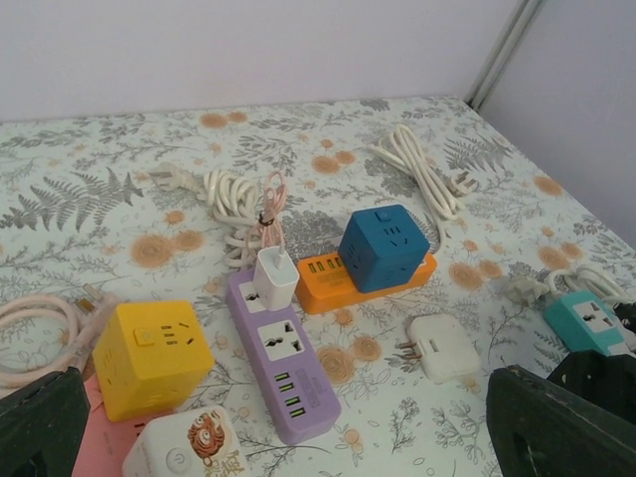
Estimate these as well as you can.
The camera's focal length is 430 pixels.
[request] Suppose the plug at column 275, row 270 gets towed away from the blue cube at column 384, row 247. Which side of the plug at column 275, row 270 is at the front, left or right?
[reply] left
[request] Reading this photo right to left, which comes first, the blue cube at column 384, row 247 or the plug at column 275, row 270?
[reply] the blue cube
